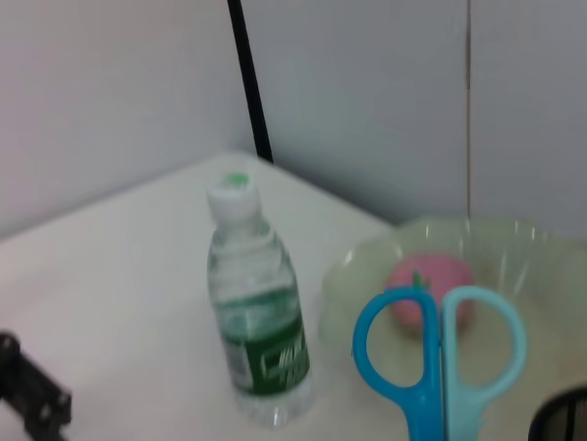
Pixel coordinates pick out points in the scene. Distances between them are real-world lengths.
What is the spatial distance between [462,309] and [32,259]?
48.7 centimetres

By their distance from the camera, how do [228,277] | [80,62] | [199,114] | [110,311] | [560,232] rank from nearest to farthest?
[228,277]
[560,232]
[110,311]
[80,62]
[199,114]

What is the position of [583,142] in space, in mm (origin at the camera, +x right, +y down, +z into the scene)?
(211, -56, 435)

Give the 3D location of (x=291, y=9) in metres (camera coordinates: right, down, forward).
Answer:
(-0.003, -0.243, 0.685)

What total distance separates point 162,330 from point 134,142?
1.117 feet

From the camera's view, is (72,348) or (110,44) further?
(110,44)

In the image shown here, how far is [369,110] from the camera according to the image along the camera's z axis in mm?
636

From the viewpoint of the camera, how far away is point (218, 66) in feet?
2.718

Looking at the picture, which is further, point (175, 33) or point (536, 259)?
point (175, 33)

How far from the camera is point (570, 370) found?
1.409ft

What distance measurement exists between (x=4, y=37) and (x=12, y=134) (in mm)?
110

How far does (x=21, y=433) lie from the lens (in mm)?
463

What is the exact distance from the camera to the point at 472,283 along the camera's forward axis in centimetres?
46.9

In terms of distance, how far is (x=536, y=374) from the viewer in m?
0.436

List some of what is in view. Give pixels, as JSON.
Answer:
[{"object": "scissors", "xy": [440, 365]}]

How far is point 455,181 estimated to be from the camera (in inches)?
22.20

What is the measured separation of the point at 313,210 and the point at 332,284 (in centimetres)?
22.0

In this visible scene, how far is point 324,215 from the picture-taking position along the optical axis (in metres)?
0.679
